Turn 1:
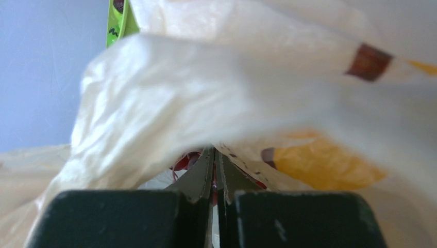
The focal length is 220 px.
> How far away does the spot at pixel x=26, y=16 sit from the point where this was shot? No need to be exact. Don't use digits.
Sixty-two centimetres.
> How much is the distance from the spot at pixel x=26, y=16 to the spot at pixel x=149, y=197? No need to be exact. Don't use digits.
Eighty-five centimetres.
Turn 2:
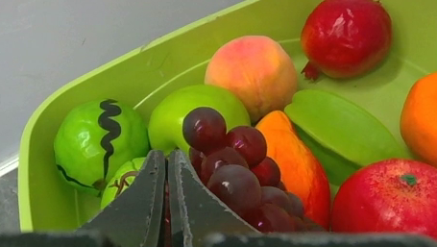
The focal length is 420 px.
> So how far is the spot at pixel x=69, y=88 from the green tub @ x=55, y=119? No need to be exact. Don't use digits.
Three centimetres.
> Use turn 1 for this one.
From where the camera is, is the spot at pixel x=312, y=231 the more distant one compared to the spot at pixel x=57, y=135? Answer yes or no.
No.
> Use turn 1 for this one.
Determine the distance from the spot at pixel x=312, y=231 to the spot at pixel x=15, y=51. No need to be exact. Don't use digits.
Eighty-three centimetres.
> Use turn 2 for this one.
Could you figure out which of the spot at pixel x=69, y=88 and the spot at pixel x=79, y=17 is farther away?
The spot at pixel x=79, y=17.
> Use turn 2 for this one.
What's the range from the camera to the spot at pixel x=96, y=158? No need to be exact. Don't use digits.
Thirty centimetres.
